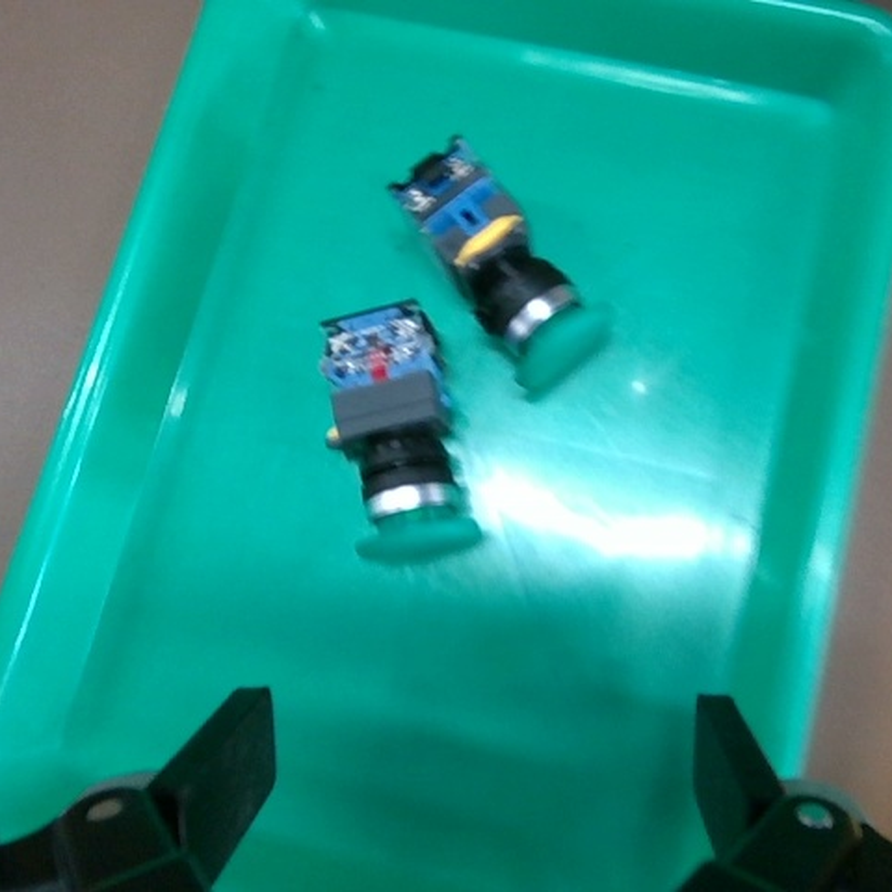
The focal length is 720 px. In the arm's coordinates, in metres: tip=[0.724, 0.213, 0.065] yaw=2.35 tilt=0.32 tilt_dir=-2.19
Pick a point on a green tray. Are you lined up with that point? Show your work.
Green tray: at (485, 705)
Going straight down, the gripper lands at: (517, 675)
Offset right in the picture ≈ -0.011 m
Offset up in the picture ≈ -0.009 m
Picture right, in the arm's axes = (cos(yaw), sin(yaw)) = (cos(2.35), sin(2.35)) = (-0.703, 0.711)
Picture up, in the arm's axes = (-sin(yaw), cos(yaw)) = (-0.711, -0.703)
Move = offset right × picture right + offset up × picture up = -0.011 × (-0.703, 0.711) + (-0.009) × (-0.711, -0.703) = (0.014, -0.001) m
Target = tip + move = (0.724, 0.213) + (0.014, -0.001) = (0.738, 0.212) m
Length of the move = √(0.014² + (-0.001)²) = 0.014 m
Lined up (within 0.02 m)? 0.014 < 0.02, so yes
